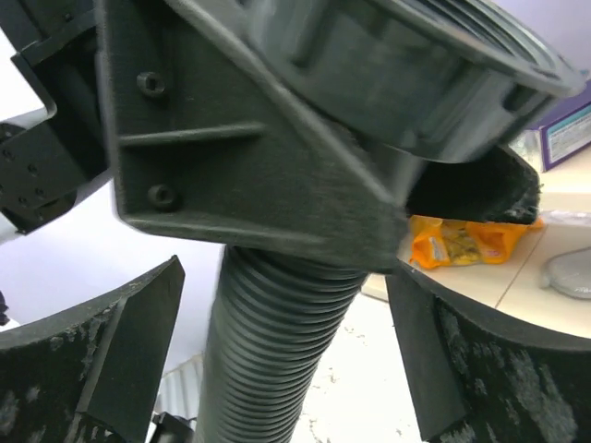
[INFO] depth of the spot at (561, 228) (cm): 57.5
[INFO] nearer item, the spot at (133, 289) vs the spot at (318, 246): spot at (318, 246)
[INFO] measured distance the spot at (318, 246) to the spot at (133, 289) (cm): 7.0
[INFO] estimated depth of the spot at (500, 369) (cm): 6.8
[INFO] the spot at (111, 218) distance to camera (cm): 57.9
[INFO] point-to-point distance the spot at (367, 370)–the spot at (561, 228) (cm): 38.5
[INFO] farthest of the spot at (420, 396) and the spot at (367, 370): spot at (367, 370)
